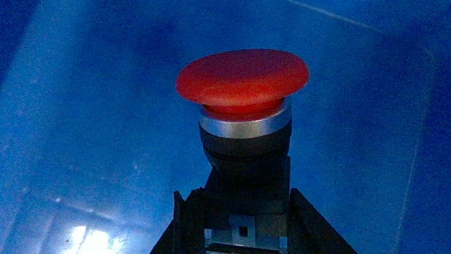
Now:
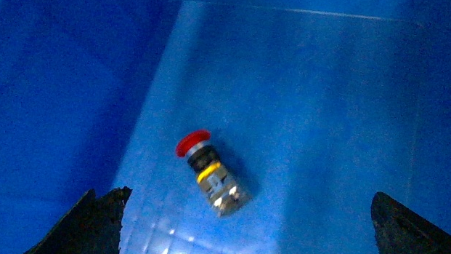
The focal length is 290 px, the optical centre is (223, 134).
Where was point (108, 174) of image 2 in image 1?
out of view
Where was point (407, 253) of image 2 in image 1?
on the gripper
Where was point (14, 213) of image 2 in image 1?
out of view
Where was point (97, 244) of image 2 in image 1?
on the gripper
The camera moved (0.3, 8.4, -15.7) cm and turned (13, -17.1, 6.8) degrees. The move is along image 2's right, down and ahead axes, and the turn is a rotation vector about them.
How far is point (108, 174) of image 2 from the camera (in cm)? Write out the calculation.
Match in image 1: out of view, so can't triangulate
Estimated depth ≈ 29.6 cm
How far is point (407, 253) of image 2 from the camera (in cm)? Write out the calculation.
Match in image 1: it moves with the camera, so can't triangulate
Estimated depth ≈ 8.2 cm
